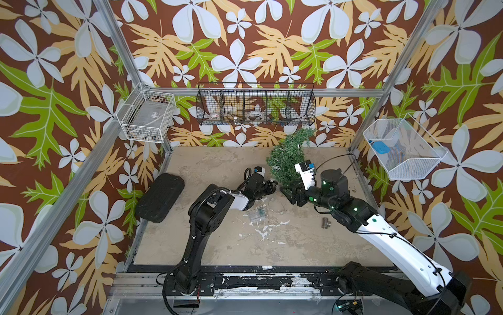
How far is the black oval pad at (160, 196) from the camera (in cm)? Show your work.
Edges: (146, 219), (173, 174)
True size ≈ 24.9 cm
Size in the image = √((173 - 146)² + (219 - 174)²) = 52 px
Focal length ≈ 190 px
Distance = focal length · true size / size in the image = 190 · 24.9 / 52 = 91.0 cm
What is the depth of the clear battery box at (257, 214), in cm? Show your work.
Edges: (248, 217), (266, 212)
True size ≈ 9.4 cm
Size in the image = √((266 - 248)² + (217 - 212)²) = 19 px
Distance = focal length · true size / size in the image = 190 · 9.4 / 19 = 94.0 cm
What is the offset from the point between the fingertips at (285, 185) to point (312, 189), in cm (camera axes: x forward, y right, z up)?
-10.0, 7.0, -0.4
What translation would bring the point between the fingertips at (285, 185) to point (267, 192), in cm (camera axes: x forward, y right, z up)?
20.1, -4.8, -5.0
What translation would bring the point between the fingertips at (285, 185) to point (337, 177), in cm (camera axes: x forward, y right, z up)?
-18.8, 11.2, 4.0
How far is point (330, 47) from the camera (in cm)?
81.2
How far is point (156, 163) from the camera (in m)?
1.130
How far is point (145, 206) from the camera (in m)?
0.909
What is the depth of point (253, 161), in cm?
116.2
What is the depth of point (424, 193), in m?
0.742
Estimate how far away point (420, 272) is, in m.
0.410
